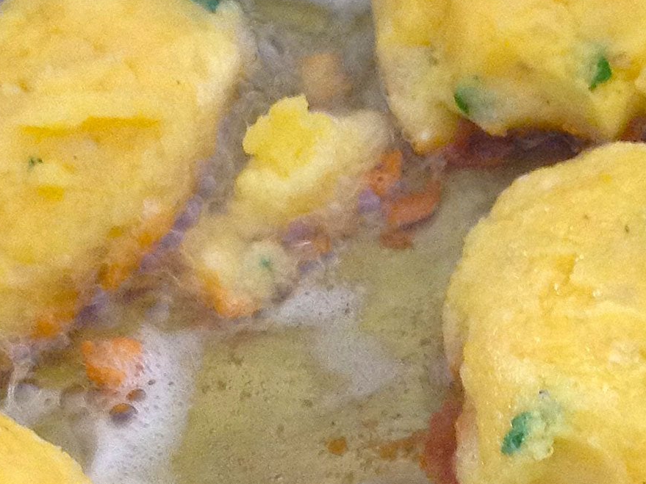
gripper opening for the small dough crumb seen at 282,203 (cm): 1.6
